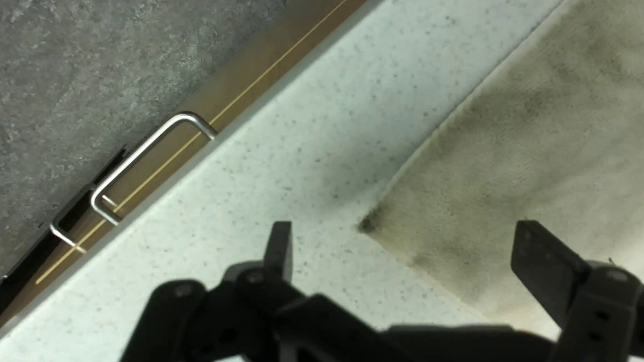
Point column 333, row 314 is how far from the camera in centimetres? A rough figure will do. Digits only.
9
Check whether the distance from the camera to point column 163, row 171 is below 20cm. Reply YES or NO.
NO
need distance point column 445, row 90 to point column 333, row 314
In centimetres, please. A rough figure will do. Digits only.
12
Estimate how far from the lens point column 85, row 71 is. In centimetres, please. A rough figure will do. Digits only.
98
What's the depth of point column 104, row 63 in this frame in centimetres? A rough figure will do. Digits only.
98
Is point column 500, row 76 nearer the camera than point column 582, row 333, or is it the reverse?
point column 582, row 333
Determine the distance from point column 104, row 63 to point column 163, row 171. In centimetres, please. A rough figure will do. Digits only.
80
